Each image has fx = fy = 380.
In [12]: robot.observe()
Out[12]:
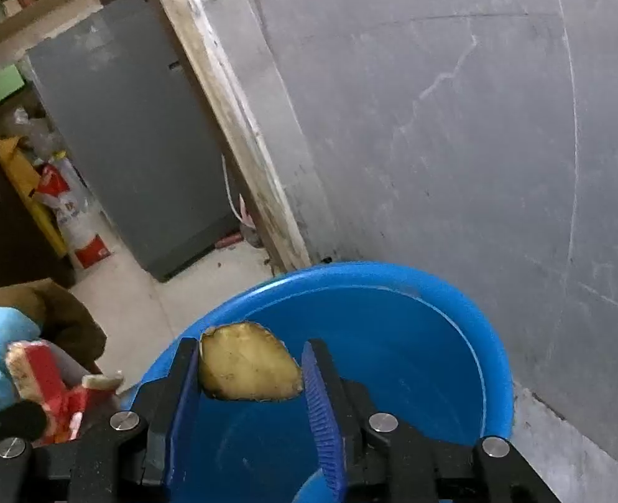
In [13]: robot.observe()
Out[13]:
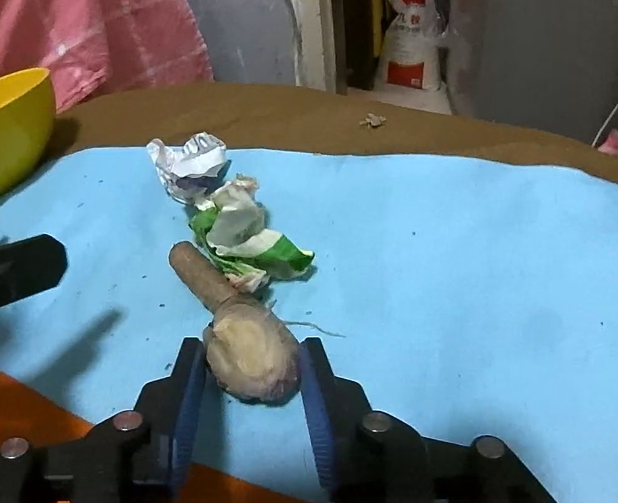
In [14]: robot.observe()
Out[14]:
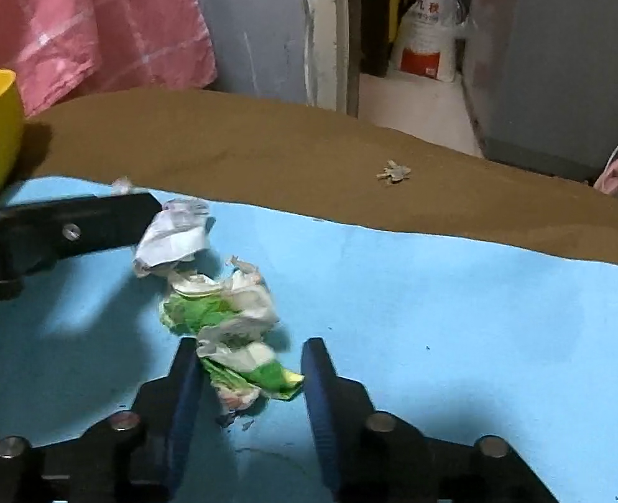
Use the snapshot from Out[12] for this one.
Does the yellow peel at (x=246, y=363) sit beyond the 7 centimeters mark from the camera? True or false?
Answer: true
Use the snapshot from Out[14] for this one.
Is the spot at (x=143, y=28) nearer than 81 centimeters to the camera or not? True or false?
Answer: true
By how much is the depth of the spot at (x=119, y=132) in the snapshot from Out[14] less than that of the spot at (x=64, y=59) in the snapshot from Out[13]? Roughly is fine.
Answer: 12 centimeters
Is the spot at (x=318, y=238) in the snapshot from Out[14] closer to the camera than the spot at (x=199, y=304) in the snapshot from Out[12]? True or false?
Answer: true
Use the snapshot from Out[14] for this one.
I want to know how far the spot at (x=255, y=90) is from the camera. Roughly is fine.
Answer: 60 centimeters
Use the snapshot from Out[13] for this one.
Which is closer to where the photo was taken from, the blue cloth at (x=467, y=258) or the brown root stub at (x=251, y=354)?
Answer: the brown root stub
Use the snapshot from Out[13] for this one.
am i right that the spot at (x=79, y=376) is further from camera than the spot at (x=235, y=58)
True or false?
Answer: false
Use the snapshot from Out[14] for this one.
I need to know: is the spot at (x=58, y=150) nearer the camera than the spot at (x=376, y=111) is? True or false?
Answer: true
